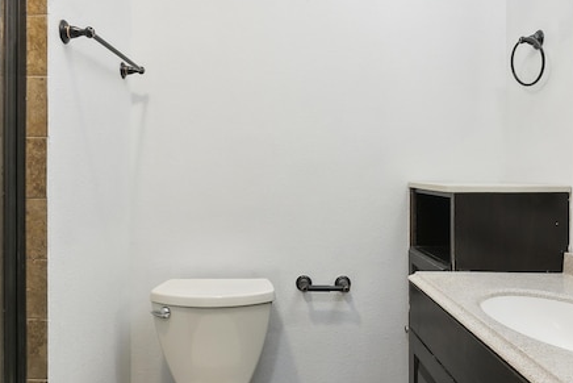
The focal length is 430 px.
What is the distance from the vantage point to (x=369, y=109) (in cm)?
167

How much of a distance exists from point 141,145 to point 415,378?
1.24 metres

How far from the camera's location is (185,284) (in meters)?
1.55

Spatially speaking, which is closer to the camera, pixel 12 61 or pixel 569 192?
pixel 12 61

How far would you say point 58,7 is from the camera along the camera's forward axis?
108cm

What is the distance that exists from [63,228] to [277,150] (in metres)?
0.82

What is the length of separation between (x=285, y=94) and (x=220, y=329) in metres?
0.89

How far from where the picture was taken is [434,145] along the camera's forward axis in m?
1.69

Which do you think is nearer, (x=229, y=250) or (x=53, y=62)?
(x=53, y=62)

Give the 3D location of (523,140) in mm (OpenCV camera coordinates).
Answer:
(840, -186, 1597)

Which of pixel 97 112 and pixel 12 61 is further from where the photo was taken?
pixel 97 112

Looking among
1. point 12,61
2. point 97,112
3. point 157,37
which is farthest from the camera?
point 157,37

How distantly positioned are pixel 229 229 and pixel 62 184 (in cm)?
69

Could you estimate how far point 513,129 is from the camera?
65.4 inches

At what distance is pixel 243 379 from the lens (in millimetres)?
1517

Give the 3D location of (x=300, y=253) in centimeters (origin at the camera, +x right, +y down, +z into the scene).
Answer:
(5, 24, 169)

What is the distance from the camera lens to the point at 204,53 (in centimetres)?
164

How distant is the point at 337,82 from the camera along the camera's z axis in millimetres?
1662

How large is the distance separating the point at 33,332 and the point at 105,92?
0.77 metres

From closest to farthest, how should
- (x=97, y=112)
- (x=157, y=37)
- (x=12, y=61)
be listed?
1. (x=12, y=61)
2. (x=97, y=112)
3. (x=157, y=37)

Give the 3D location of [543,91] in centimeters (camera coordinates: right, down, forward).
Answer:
(85, -33, 149)

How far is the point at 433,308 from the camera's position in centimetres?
111

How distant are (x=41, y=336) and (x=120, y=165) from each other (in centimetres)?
67
